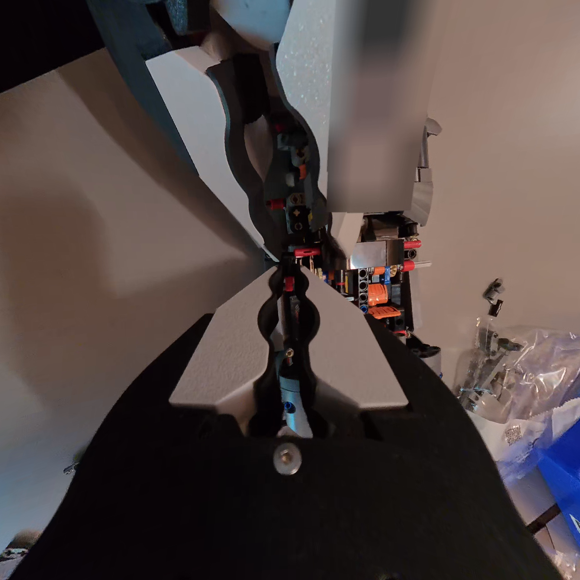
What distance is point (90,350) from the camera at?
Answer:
16.4 centimetres.
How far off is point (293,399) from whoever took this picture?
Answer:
15.2 centimetres.
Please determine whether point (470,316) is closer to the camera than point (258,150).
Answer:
No.
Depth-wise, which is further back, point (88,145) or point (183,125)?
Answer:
Point (88,145).
